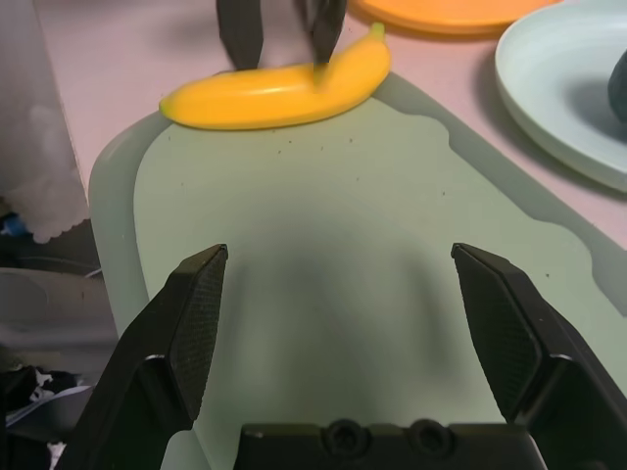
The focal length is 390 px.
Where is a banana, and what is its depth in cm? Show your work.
Position in the image: (284, 97)
Endpoints: (183, 124), (390, 58)
Apparent size = √((390 - 183)² + (124 - 58)²) = 217 px
Actual size ≈ 14.3 cm
Depth = focal length · actual size / apparent size = 390 · 14.3 / 217 = 25.7 cm
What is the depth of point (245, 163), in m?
0.23
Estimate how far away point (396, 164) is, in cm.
22.4
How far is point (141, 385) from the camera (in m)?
0.08
